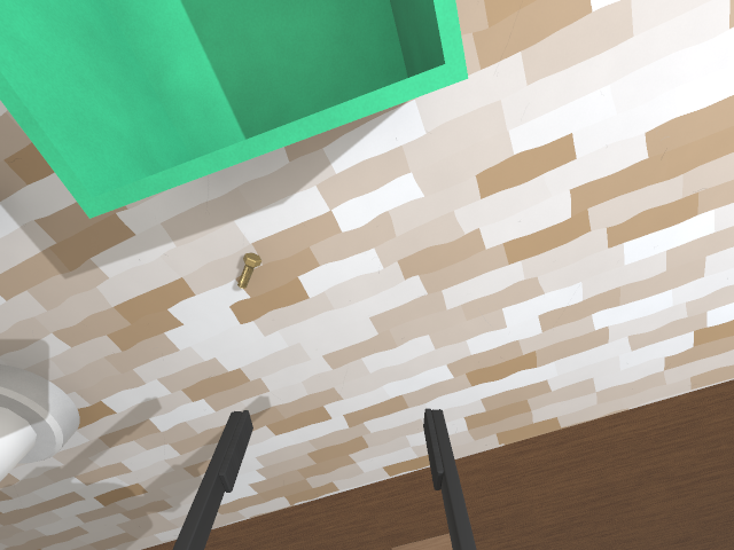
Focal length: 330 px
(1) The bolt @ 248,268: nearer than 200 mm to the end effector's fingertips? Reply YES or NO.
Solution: YES
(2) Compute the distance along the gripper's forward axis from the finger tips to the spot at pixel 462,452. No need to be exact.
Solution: about 100 mm
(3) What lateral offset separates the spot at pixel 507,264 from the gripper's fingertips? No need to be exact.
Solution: right by 103 mm
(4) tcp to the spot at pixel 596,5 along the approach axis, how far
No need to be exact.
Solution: about 108 mm
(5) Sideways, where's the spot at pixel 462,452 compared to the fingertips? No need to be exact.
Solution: right by 100 mm
